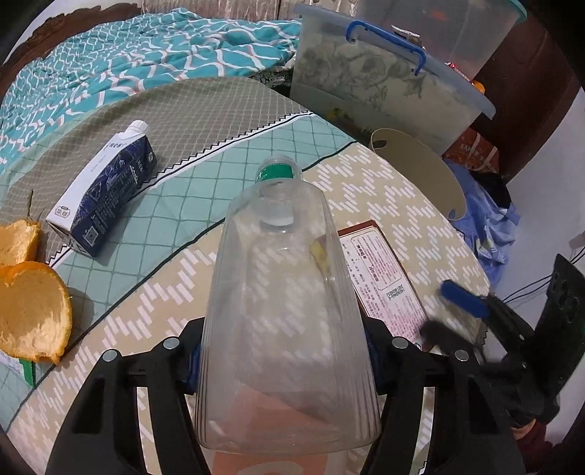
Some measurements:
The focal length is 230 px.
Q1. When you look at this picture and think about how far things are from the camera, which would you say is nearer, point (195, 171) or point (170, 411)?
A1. point (170, 411)

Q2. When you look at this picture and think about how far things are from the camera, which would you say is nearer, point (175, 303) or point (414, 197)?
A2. point (175, 303)

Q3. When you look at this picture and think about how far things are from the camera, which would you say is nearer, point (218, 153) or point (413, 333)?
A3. point (413, 333)

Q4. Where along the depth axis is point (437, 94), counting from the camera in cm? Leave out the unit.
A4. 27.2

